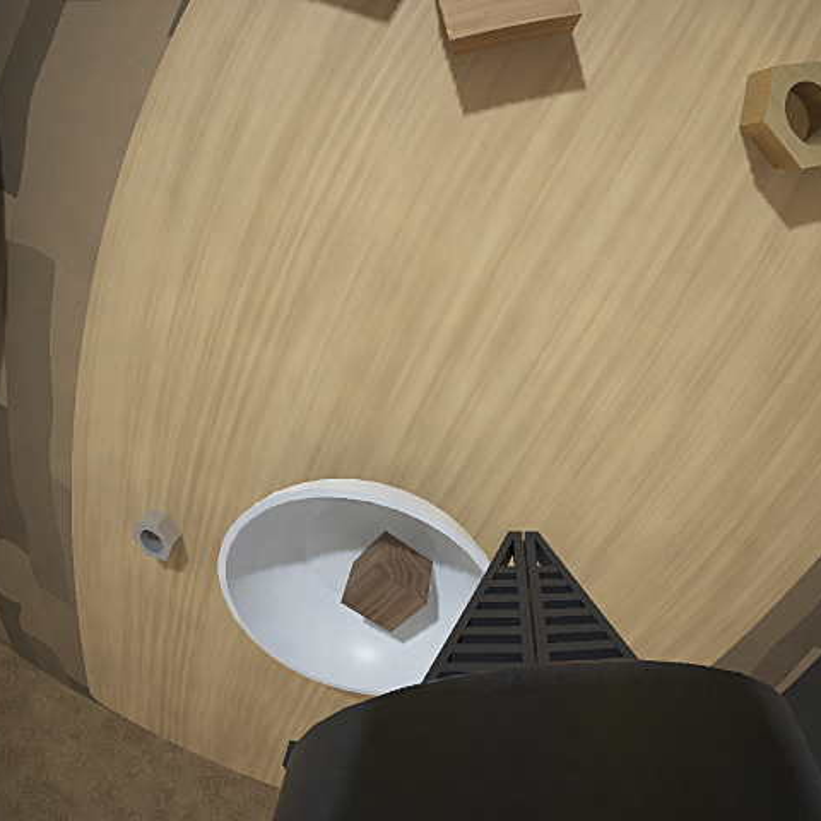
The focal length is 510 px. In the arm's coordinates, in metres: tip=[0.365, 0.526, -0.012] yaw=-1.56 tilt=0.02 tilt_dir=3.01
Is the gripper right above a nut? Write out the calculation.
Nut: at (161, 529)
Spot straight below the gripper: (514, 456)
Offset right in the picture ≈ -0.148 m
Offset up in the picture ≈ -0.034 m
Picture right, in the arm's axes = (cos(yaw), sin(yaw)) = (cos(-1.56), sin(-1.56)) = (0.011, -1.000)
Picture up, in the arm's axes = (-sin(yaw), cos(yaw)) = (1.000, 0.011)
Move = offset right × picture right + offset up × picture up = -0.148 × (0.011, -1.000) + (-0.034) × (1.000, 0.011) = (-0.036, 0.148) m
Goal = tip + move = (0.365, 0.526) + (-0.036, 0.148) = (0.329, 0.674) m
Length of the move = √((-0.036)² + 0.148²) = 0.152 m
Lined up (within 0.02 m)? 0.152 ≥ 0.02, so no
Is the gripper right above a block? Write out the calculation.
Block: at (389, 582)
Spot straight below the gripper: (514, 456)
Offset right in the picture ≈ -0.043 m
Offset up in the picture ≈ -0.036 m
Picture right, in the arm's axes = (cos(yaw), sin(yaw)) = (cos(-1.56), sin(-1.56)) = (0.011, -1.000)
Picture up, in the arm's axes = (-sin(yaw), cos(yaw)) = (1.000, 0.011)
Move = offset right × picture right + offset up × picture up = -0.043 × (0.011, -1.000) + (-0.036) × (1.000, 0.011) = (-0.036, 0.043) m
Goal = tip + move = (0.365, 0.526) + (-0.036, 0.043) = (0.329, 0.569) m
Length of the move = √((-0.036)² + 0.043²) = 0.056 m
Lined up (within 0.02 m)? 0.056 ≥ 0.02, so no
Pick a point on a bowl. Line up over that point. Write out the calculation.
Bowl: at (312, 568)
Spot straight below the gripper: (514, 456)
Offset right in the picture ≈ -0.082 m
Offset up in the picture ≈ -0.052 m
Picture right, in the arm's axes = (cos(yaw), sin(yaw)) = (cos(-1.56), sin(-1.56)) = (0.011, -1.000)
Picture up, in the arm's axes = (-sin(yaw), cos(yaw)) = (1.000, 0.011)
Move = offset right × picture right + offset up × picture up = -0.082 × (0.011, -1.000) + (-0.052) × (1.000, 0.011) = (-0.053, 0.081) m
Goal = tip + move = (0.365, 0.526) + (-0.053, 0.081) = (0.312, 0.607) m
Length of the move = √((-0.053)² + 0.081²) = 0.097 m
Lined up before the move (within 0.02 m)? 0.097 ≥ 0.02, so no
